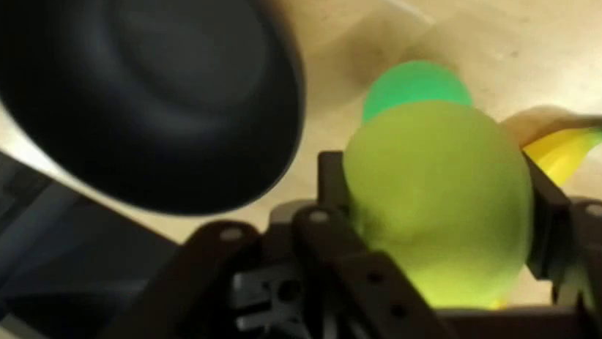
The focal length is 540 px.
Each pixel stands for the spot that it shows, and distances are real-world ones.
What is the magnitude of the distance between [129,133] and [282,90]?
4.52 inches

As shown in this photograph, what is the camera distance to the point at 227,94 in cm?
34.9

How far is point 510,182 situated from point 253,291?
2.84 inches

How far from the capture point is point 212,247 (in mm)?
113

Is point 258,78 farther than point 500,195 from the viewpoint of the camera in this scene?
Yes

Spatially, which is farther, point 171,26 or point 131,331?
point 171,26

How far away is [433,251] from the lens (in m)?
0.133

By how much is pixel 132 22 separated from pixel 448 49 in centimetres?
19.1

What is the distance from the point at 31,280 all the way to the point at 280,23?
3.267 ft

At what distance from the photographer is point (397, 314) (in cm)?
8.5

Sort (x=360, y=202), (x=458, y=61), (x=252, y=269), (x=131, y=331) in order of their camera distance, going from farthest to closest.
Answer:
(x=458, y=61), (x=360, y=202), (x=252, y=269), (x=131, y=331)

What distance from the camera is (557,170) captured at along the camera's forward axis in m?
0.306

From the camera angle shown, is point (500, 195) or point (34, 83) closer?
point (500, 195)

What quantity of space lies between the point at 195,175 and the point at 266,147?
0.202 feet

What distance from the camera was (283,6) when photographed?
1.027 feet

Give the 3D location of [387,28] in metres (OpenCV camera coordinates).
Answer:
(0.049, -0.080, 0.302)

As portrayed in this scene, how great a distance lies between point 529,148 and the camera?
0.313 meters

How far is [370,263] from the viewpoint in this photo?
96mm

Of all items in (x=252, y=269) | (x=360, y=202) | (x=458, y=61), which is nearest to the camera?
(x=252, y=269)

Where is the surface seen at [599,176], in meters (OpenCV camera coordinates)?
(0.182, 0.004, 0.314)

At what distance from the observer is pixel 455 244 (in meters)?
0.133

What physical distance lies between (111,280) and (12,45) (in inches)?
34.73

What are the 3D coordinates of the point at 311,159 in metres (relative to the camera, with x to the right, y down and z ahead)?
(0.008, -0.007, 0.367)
